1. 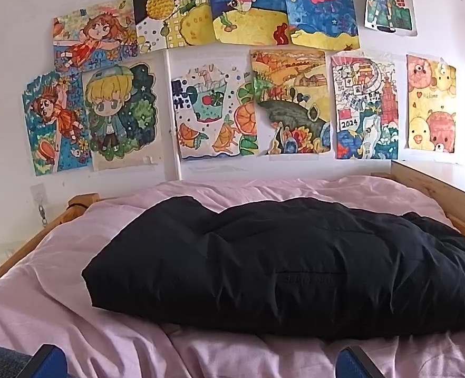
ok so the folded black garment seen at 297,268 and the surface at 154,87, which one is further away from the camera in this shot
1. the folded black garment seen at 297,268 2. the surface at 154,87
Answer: 2. the surface at 154,87
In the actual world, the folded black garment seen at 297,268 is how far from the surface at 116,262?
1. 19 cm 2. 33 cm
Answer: 1. 19 cm
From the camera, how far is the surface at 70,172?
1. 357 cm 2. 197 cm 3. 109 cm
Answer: 3. 109 cm
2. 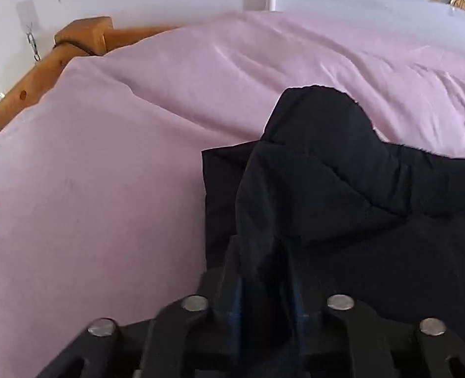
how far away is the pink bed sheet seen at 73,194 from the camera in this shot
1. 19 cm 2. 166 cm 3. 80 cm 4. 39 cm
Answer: 1. 19 cm
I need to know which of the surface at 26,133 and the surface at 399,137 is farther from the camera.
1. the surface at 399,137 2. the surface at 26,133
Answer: 1. the surface at 399,137
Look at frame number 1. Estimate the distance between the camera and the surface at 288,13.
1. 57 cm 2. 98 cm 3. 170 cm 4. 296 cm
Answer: 2. 98 cm
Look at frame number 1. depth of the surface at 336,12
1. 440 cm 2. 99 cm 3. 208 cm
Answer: 2. 99 cm
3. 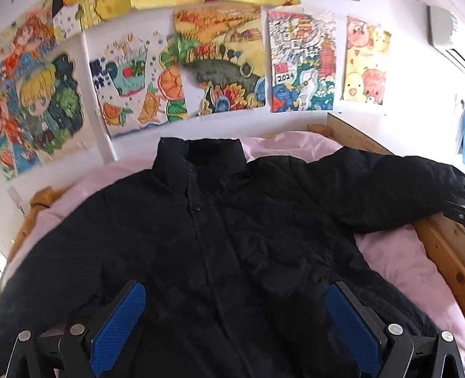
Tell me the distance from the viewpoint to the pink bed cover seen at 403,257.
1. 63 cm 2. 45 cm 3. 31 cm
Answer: 3. 31 cm
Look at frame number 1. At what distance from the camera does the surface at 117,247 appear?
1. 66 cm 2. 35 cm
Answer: 2. 35 cm
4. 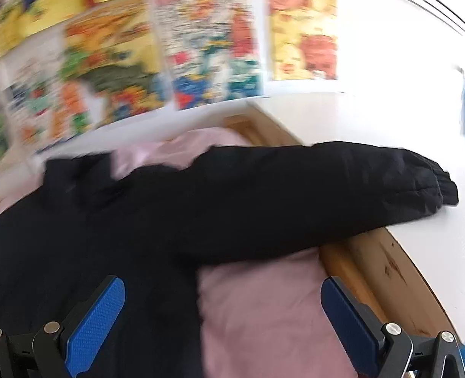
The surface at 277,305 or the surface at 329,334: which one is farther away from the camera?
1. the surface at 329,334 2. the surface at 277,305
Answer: 2. the surface at 277,305
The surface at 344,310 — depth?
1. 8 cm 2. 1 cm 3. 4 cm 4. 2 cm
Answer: 1. 8 cm
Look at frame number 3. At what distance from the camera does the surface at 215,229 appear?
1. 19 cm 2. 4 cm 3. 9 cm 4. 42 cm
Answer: 4. 42 cm
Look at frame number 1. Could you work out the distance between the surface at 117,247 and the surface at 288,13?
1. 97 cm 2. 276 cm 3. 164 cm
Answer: 1. 97 cm
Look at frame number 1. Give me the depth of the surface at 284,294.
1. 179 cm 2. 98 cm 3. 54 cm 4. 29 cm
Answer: 4. 29 cm
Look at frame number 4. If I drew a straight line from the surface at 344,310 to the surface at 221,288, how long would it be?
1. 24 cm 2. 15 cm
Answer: 1. 24 cm
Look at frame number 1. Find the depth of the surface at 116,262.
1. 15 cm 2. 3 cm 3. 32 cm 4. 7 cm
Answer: 3. 32 cm
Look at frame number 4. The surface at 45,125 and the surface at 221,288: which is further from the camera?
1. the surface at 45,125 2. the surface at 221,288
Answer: 1. the surface at 45,125
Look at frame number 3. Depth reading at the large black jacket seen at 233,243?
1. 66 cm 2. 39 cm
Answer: 2. 39 cm
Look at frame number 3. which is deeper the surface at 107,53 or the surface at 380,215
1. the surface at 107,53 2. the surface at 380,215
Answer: 1. the surface at 107,53
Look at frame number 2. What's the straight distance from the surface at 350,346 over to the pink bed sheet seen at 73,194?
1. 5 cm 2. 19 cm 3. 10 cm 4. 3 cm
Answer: 2. 19 cm
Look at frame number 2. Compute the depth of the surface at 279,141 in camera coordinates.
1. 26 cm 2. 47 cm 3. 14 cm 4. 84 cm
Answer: 3. 14 cm
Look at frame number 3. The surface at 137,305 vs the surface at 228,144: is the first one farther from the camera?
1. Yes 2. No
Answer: 2. No
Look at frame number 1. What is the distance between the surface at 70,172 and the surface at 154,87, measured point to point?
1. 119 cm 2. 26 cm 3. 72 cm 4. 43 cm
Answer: 4. 43 cm
